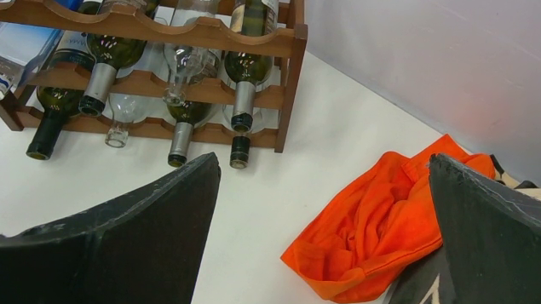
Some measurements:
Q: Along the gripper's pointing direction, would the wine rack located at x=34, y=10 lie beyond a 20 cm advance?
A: Yes
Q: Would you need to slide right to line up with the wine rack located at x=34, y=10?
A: No
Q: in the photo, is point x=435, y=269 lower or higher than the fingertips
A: Lower
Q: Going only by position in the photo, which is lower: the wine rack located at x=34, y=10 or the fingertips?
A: The fingertips
